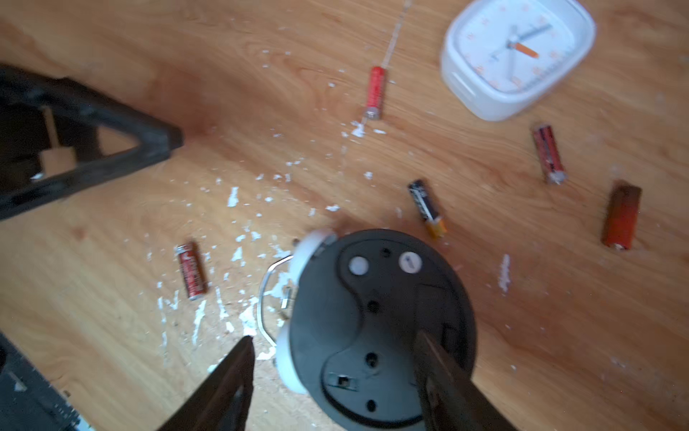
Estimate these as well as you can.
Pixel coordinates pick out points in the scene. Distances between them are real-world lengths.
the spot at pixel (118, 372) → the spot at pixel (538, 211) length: 40 cm
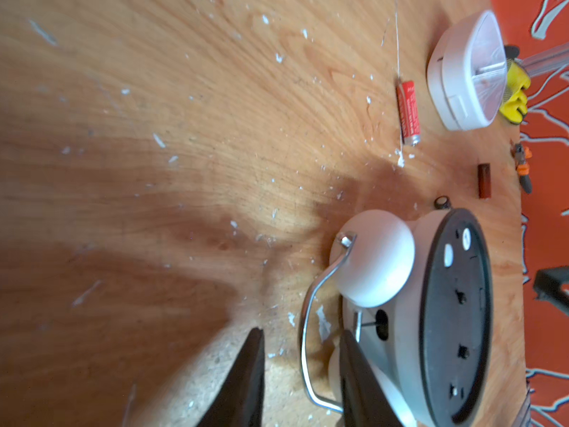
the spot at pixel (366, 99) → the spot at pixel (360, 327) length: 14 cm
